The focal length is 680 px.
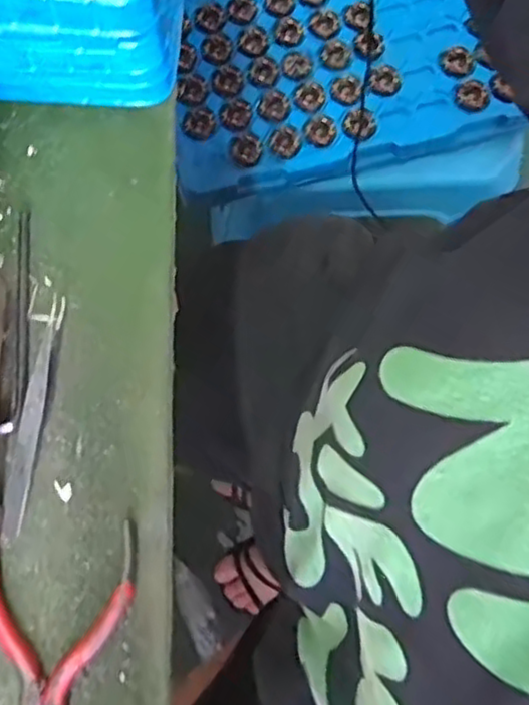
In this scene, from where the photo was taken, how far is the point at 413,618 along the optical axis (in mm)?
266

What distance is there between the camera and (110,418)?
350 millimetres

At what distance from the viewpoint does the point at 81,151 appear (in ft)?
1.170

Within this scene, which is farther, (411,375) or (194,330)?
(194,330)

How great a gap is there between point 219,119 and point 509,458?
50.1 cm

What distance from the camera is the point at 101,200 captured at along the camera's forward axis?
0.355m

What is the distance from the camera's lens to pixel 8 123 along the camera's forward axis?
36.1 cm

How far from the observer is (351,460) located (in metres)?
0.286

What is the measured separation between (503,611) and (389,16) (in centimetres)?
60.5

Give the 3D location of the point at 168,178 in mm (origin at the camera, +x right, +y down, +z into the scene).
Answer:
(-55, -101, 370)

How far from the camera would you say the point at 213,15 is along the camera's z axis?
65.7cm

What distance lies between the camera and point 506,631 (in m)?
0.237

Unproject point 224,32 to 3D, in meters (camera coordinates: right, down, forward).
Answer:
(-0.041, -0.335, 0.655)

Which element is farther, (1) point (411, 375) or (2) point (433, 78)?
(2) point (433, 78)

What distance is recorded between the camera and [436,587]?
0.849ft

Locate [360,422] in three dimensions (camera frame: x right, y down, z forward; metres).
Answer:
(0.036, 0.023, 0.282)

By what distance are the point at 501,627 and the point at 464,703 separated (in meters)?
0.029

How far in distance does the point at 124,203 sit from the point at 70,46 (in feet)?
0.287

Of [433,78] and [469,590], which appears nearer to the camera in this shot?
[469,590]

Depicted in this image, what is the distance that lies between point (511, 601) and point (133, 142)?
0.274 meters

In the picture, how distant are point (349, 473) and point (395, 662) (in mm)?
63
